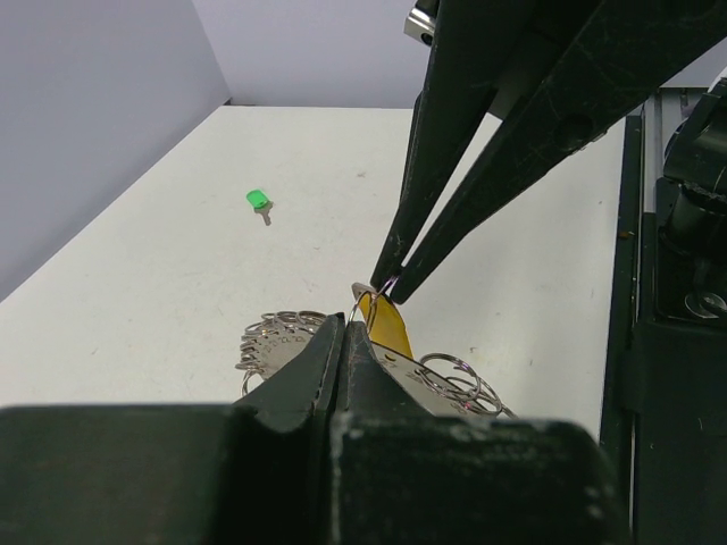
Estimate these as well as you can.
Question: What's the range from the camera to the point at column 635, row 190? [millimetres] No need to be exact. Number only.
Answer: 498

Question: Is the point at column 562, row 324 nearer than 200 mm to the camera or not? (Y/N)
Answer: N

Question: quick q: the point at column 82, row 49 farther from cam than the point at column 151, row 172? (Y/N)
Answer: N

Question: Guess how far the point at column 322, row 250 is from the lens. [millimetres] No need to be exact. Number only.
Answer: 527

Question: How far from the camera would you say the point at column 235, row 85 is? [millimetres] No need to be exact. Number only.
Answer: 883

